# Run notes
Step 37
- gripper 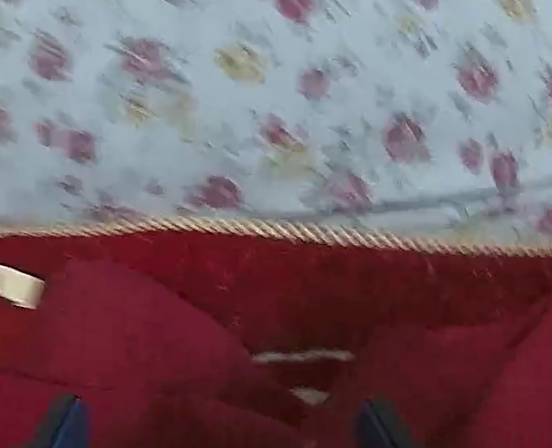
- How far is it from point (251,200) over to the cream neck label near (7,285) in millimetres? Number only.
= 156
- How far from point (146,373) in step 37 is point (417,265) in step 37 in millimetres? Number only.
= 180
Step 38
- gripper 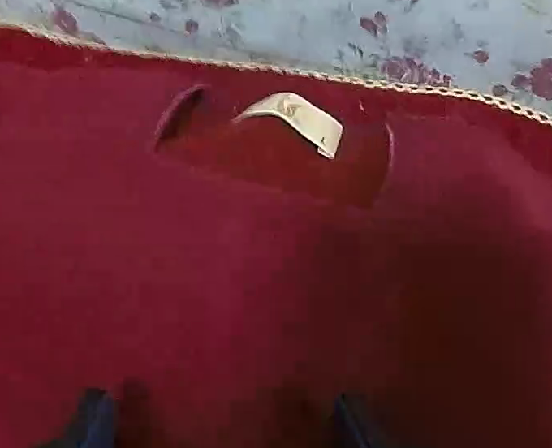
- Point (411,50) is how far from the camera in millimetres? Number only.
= 229
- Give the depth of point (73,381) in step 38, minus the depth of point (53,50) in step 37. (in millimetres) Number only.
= -149
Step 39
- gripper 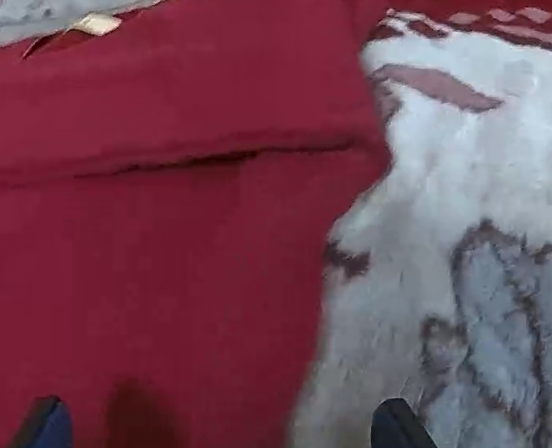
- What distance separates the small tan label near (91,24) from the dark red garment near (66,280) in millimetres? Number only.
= 240
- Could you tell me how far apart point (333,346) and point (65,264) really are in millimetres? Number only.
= 106
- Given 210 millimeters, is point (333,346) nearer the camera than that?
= yes
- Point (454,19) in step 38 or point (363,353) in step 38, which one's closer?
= point (363,353) in step 38
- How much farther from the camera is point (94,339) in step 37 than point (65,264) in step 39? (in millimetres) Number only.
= 39
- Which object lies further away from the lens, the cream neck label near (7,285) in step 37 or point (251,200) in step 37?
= point (251,200) in step 37
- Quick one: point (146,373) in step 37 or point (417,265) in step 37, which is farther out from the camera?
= point (417,265) in step 37
